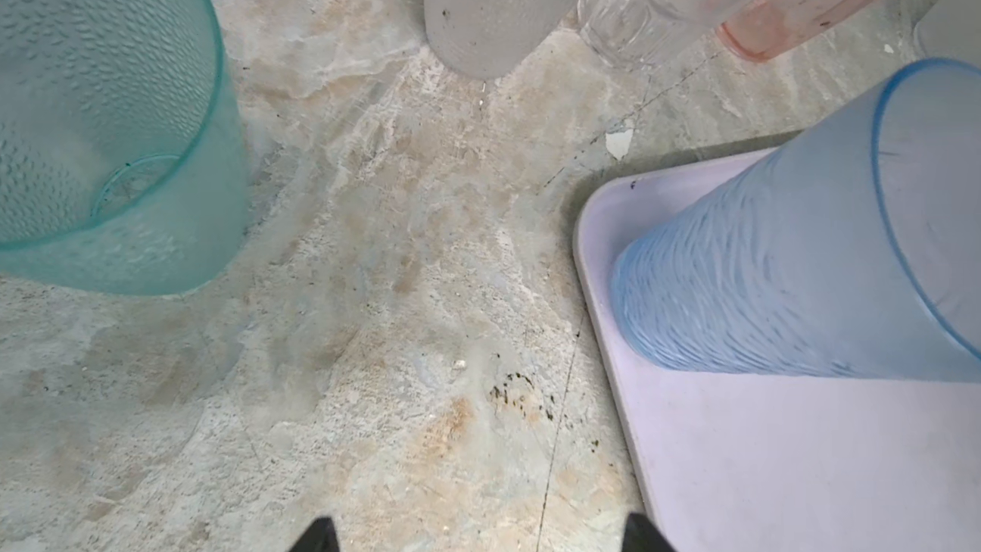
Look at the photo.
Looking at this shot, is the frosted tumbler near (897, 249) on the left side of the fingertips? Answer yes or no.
no

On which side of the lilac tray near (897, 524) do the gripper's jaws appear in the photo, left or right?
left

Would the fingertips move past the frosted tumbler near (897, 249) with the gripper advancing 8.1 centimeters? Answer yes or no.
yes

